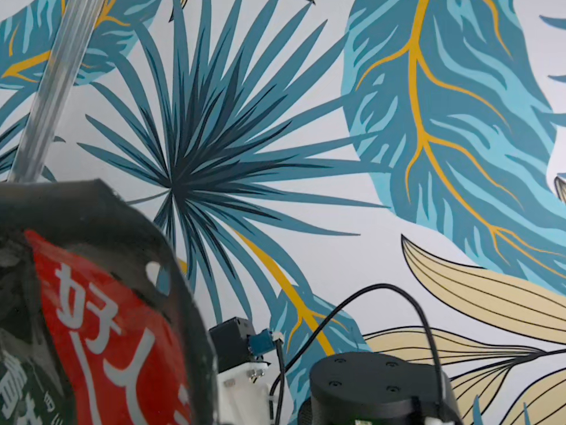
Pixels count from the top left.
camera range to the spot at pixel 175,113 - 54.6 centimeters
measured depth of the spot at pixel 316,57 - 49.5 centimeters
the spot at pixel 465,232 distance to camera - 48.2 centimeters
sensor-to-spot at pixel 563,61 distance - 44.8 centimeters
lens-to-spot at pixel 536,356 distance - 48.4 centimeters
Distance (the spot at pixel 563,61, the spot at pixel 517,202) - 13.4 centimeters
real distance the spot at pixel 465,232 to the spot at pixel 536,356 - 14.5 centimeters
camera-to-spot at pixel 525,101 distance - 45.7 centimeters
